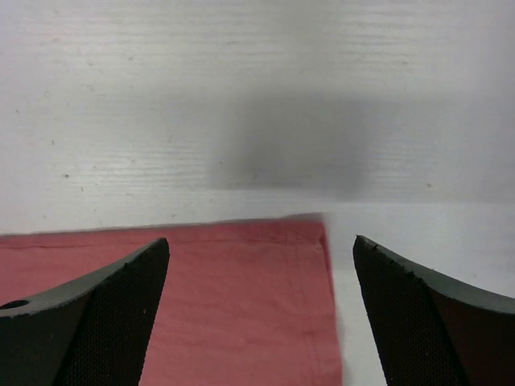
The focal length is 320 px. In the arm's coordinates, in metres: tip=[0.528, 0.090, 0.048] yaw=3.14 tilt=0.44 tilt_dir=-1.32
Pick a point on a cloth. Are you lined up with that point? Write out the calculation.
Cloth: at (245, 317)
Where the gripper would land: (268, 204)
Gap right in the image ≈ -0.015 m
Gap up in the image ≈ -0.089 m
Image right, in the arm's axes = (cos(yaw), sin(yaw)) = (cos(3.14), sin(3.14)) = (-1.000, 0.002)
Image up, in the arm's axes = (-sin(yaw), cos(yaw)) = (-0.002, -1.000)
Move = gap right × image right + gap up × image up = -0.015 × (-1.000, 0.002) + (-0.089) × (-0.002, -1.000) = (0.015, 0.089) m
New position = tip + move = (0.528, 0.090) + (0.015, 0.089) = (0.543, 0.179) m
Length of the move = √(0.015² + 0.089²) = 0.090 m
Lined up (within 0.02 m)? 0.090 ≥ 0.02, so no
